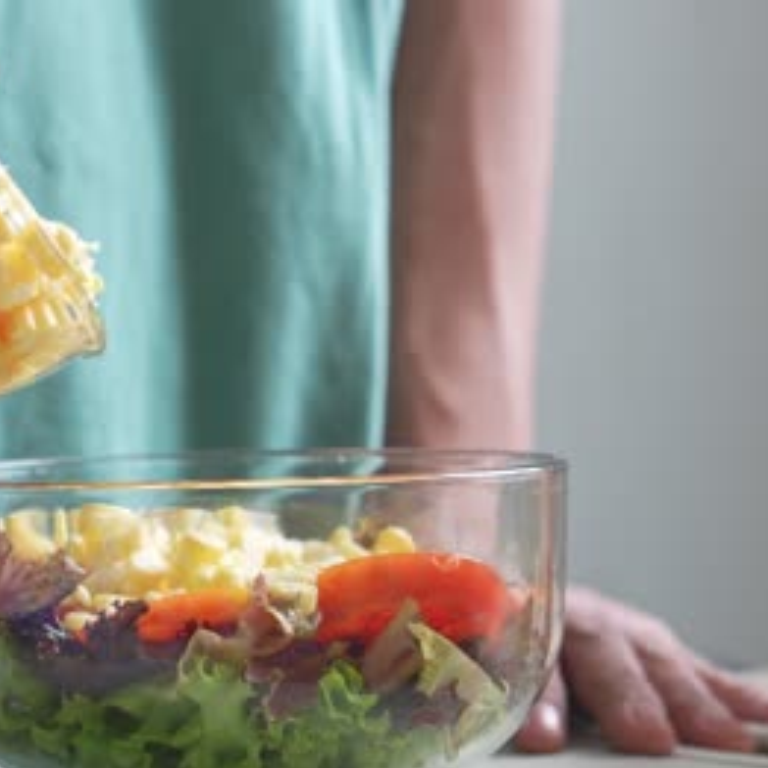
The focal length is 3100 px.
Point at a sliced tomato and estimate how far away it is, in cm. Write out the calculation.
Location: (416, 581)
Edge pixels: (319, 598), (507, 595)
Apparent size = sqrt((507 - 319)^2 + (598 - 595)^2) = 188 px
Physical size: about 4.7 cm
Depth = focal length * physical size / apparent size = 3100 * 4.7 / 188 = 77.5 cm
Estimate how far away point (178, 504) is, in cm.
78.1
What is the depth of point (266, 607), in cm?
76.0
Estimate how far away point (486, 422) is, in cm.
116.9
